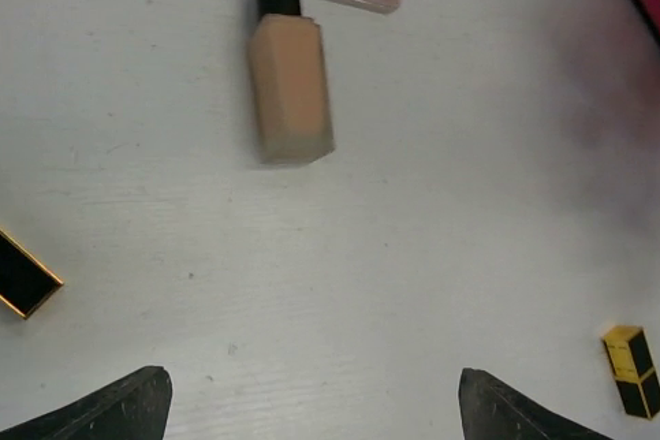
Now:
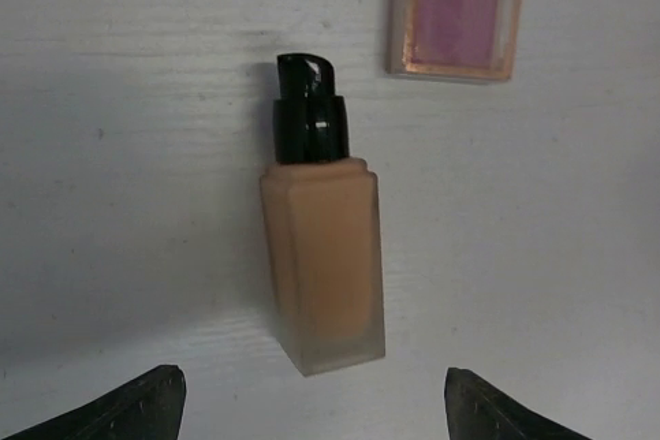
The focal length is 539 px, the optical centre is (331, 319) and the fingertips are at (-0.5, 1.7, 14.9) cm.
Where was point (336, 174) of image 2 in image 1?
[297, 21]
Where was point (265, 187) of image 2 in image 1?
[252, 37]
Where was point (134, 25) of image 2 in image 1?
out of view
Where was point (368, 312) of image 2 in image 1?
[321, 115]
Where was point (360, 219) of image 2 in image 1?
[312, 54]
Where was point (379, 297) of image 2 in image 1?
[327, 109]
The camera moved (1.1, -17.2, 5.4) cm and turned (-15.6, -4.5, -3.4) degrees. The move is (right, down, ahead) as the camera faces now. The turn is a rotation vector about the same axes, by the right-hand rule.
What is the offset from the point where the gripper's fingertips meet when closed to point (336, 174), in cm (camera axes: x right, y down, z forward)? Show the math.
In image 1: (297, 21)
Lens distortion: small
Without the rotation = (297, 21) rotated by (15.6, 4.5, 3.4) degrees = (364, -212)
Shift in y = -212 − 174 = -386 px
Pixels from centre = -212 − 319 = -531 px
Depth = (focal length × move down − pixels from centre × move ahead) ÷ shift = (539 × (-17.2) − (-531) × 5.4) ÷ (-386) = (-9270.8 − (-2867.4)) ÷ (-386) = -6403.4 ÷ (-386) = 16.6 cm
Right of the camera = (x − centre x) × depth ÷ focal length = (336 − 331) × 16.6 ÷ 539 = 0.2 cm
Down from the camera = (y − centre y) × depth ÷ focal length = (174 − 319) × 16.6 ÷ 539 = -4.5 cm
From the fingertips = (right, down, depth) − fingertips = (0.2, -4.5, 16.6) − (-0.5, 1.7, 14.9) = (0.7, -6.2, 1.7) cm
Would the fingertips close on that exact spot? no
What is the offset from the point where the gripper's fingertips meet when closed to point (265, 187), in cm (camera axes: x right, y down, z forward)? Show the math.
In image 1: (252, 37)
Lens distortion: small
Without the rotation = (252, 37) rotated by (15.6, 4.5, 3.4) degrees = (308, -188)
Shift in y = -188 − 187 = -375 px
Pixels from centre = -188 − 319 = -507 px
Depth = (focal length × move down − pixels from centre × move ahead) ÷ shift = (539 × (-17.2) − (-507) × 5.4) ÷ (-375) = (-9270.8 − (-2737.8)) ÷ (-375) = -6533 ÷ (-375) = 17.4 cm
Right of the camera = (x − centre x) × depth ÷ focal length = (265 − 331) × 17.4 ÷ 539 = -2.1 cm
Down from the camera = (y − centre y) × depth ÷ focal length = (187 − 319) × 17.4 ÷ 539 = -4.3 cm
From the fingertips = (right, down, depth) − fingertips = (-2.1, -4.3, 17.4) − (-0.5, 1.7, 14.9) = (-1.6, -6.0, 2.5) cm
Would the fingertips close on that exact spot? no
